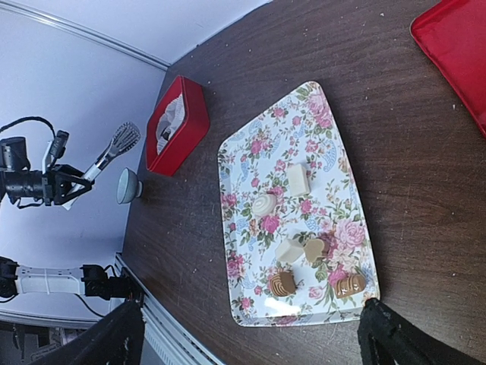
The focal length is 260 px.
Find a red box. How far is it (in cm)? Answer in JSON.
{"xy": [193, 129], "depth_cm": 50.4}
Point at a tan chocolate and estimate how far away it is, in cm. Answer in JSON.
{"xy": [282, 285], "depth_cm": 27.1}
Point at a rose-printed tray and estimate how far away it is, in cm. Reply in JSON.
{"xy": [296, 132], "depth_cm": 33.9}
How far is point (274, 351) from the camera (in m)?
0.283
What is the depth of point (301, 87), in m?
0.333
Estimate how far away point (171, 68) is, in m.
0.828
